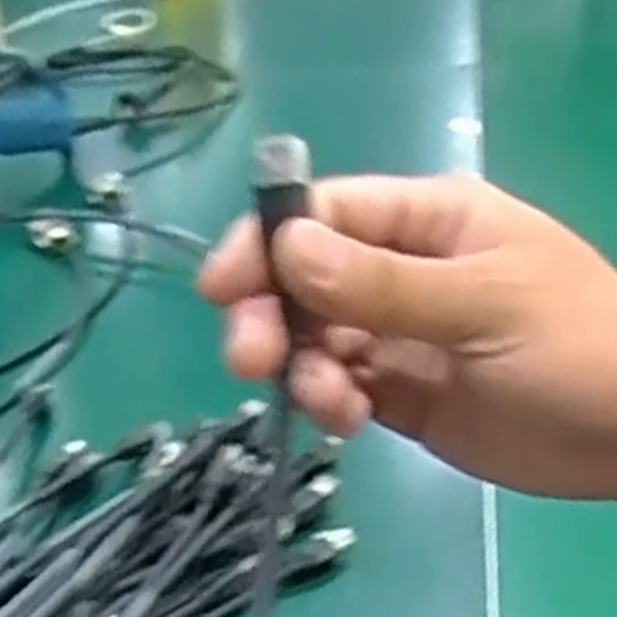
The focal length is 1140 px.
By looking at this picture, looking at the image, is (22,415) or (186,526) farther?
(22,415)

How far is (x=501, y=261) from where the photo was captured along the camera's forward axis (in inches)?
12.38

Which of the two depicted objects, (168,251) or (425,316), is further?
(168,251)

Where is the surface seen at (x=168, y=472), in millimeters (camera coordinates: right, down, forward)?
(-73, 86, 593)

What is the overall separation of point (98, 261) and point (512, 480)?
0.657m

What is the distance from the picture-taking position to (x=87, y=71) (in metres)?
1.470

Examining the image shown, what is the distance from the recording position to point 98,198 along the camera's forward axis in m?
1.033

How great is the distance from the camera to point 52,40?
1691 millimetres

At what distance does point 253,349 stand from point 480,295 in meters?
0.063

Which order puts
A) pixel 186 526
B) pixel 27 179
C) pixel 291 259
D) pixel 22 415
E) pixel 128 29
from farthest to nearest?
1. pixel 128 29
2. pixel 27 179
3. pixel 22 415
4. pixel 186 526
5. pixel 291 259

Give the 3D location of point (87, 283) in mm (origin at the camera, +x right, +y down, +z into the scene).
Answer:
(-185, -21, 967)

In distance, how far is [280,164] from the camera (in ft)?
1.058

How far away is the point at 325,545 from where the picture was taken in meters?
0.559

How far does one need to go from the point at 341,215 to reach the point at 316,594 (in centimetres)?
27.7

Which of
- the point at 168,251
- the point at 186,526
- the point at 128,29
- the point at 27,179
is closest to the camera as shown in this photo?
the point at 186,526

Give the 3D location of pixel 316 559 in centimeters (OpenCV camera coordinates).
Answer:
(0.4, 12.4, 55.6)

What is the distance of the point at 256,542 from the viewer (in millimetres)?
572

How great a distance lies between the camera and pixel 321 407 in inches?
12.41

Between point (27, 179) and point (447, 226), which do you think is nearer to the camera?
point (447, 226)

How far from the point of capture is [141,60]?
146.5cm

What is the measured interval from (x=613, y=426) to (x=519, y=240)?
0.059 metres

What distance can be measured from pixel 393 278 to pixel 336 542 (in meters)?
0.286

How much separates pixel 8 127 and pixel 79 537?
25.41 inches
